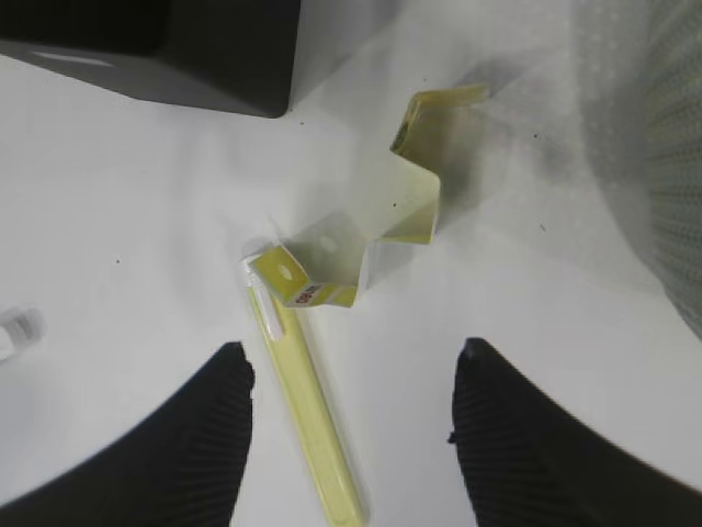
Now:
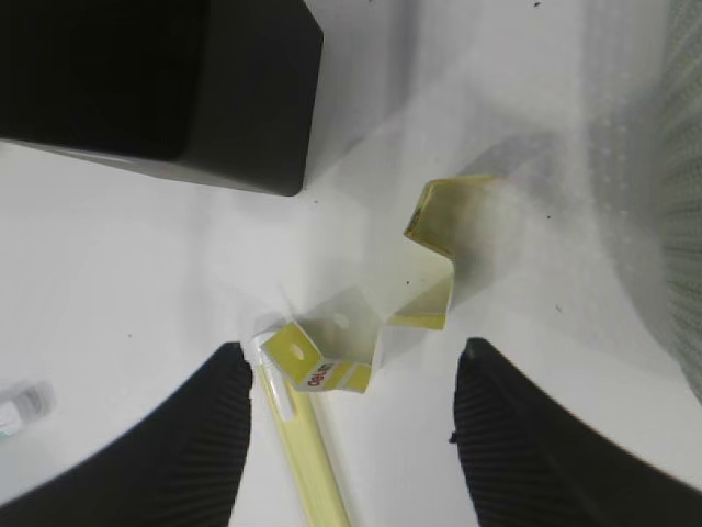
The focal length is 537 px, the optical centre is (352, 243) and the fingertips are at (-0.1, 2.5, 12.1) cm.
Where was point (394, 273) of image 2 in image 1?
[380, 193]
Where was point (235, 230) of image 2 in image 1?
[220, 154]
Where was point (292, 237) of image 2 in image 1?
[277, 161]
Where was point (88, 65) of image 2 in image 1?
out of view
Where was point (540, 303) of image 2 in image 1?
[525, 223]
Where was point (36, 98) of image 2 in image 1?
out of view
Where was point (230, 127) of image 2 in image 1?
[212, 29]
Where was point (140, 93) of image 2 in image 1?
out of view
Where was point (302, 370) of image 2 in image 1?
[290, 289]
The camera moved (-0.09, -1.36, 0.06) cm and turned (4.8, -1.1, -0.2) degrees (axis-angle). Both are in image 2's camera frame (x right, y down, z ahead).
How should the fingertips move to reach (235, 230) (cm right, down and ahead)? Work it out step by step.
Match in image 1: (220, 154)
Lens distortion: small
Corrected for the turn = (220, 154) rotated by (-4.8, 1.1, 0.2) degrees = (232, 200)
Shift in y = 200 - 230 = -30 px
Pixels from centre = 200 - 243 = -43 px
Depth = (focal length · move down - pixels from centre · move ahead) / shift = (537 · (-1.36) - (-43) · 0.06) / (-30) = (-730.32 - (-2.58)) / (-30) = -727.74 / (-30) = 24.3 cm
Right of the camera = (x - centre x) · depth / focal length = (235 - 352) · 24.3 / 537 = -5.3 cm
Down from the camera = (y - centre y) · depth / focal length = (230 - 243) · 24.3 / 537 = -0.6 cm
From the fingertips = (right, down, depth) - fingertips = (-5.3, -0.6, 24.3) - (-0.1, 2.5, 12.1) = (-5.2, -3.1, 12.2) cm
Between the fingers? no
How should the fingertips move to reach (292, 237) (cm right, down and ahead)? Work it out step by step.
Match in image 1: (277, 161)
Lens distortion: small
Corrected for the turn = (277, 161) rotated by (-4.8, 1.1, 0.2) degrees = (288, 206)
Shift in y = 206 - 237 = -31 px
Pixels from centre = 206 - 243 = -37 px
Depth = (focal length · move down - pixels from centre · move ahead) / shift = (537 · (-1.36) - (-37) · 0.06) / (-31) = (-730.32 - (-2.22)) / (-31) = -728.1 / (-31) = 23.5 cm
Right of the camera = (x - centre x) · depth / focal length = (292 - 352) · 23.5 / 537 = -2.6 cm
Down from the camera = (y - centre y) · depth / focal length = (237 - 243) · 23.5 / 537 = -0.3 cm
From the fingertips = (right, down, depth) - fingertips = (-2.6, -0.3, 23.5) - (-0.1, 2.5, 12.1) = (-2.5, -2.8, 11.4) cm
Between the fingers? no
